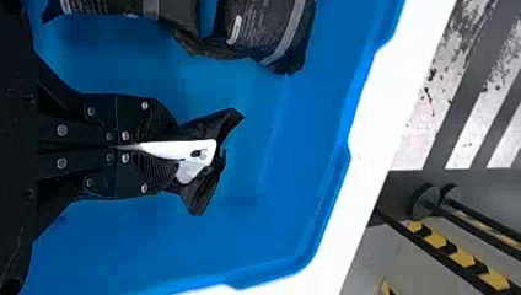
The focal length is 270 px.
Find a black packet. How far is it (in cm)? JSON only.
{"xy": [261, 27], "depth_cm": 17.5}
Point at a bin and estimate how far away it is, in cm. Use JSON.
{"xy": [123, 247], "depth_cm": 19.8}
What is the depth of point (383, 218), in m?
1.513
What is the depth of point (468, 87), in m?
1.811
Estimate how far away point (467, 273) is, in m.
1.189
